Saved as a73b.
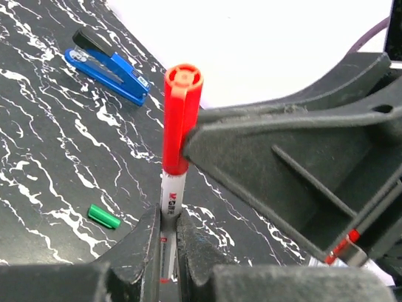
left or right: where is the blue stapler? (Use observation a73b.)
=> Left
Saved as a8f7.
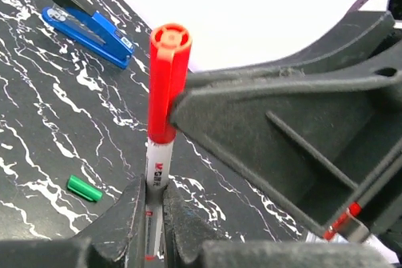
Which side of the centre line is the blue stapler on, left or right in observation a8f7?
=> Left
